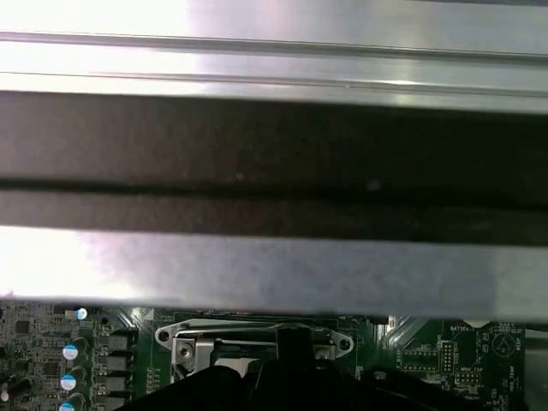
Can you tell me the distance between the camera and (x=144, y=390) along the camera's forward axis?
0.176 meters

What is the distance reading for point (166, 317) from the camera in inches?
7.00

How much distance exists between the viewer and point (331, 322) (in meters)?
0.174

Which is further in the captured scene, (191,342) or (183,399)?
(191,342)

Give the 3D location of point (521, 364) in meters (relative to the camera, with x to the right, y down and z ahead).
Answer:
(0.132, 0.082, 0.178)

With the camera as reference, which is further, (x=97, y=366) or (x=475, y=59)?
(x=475, y=59)

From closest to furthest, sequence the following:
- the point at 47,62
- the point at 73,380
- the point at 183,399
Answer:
the point at 183,399
the point at 73,380
the point at 47,62

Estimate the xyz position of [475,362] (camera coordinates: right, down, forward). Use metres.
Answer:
(0.108, 0.081, 0.178)

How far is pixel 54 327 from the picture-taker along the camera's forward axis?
17.7 cm

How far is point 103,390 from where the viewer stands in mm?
175

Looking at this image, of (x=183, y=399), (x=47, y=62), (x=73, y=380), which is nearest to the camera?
(x=183, y=399)

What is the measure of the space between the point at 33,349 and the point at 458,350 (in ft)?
0.738

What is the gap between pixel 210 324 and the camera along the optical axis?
177 millimetres

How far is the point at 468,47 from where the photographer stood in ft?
0.646

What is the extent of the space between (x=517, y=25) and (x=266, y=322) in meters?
0.223

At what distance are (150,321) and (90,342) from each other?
0.034 meters

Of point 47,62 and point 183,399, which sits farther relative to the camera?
point 47,62

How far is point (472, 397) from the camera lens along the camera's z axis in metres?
0.178

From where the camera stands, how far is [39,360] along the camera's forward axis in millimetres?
177

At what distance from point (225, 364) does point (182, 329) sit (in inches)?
1.12

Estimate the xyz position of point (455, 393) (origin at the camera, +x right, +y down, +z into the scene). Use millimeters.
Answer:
(97, 97, 177)

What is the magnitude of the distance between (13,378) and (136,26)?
20.5 cm

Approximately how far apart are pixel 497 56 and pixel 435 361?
0.178 meters
